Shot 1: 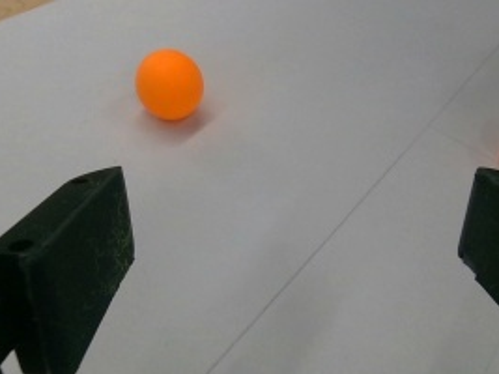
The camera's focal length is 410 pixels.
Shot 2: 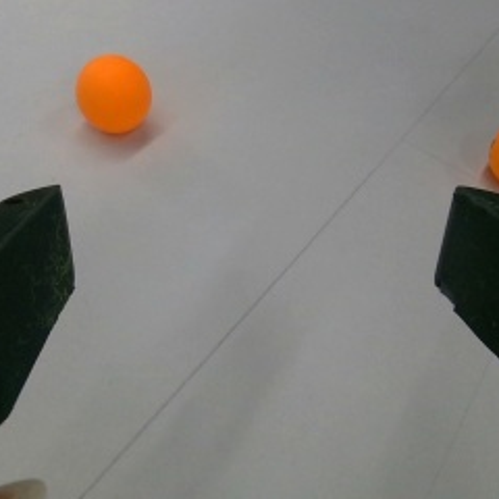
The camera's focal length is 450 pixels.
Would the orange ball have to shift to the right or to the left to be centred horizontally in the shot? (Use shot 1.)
Right
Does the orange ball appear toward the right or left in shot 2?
Left
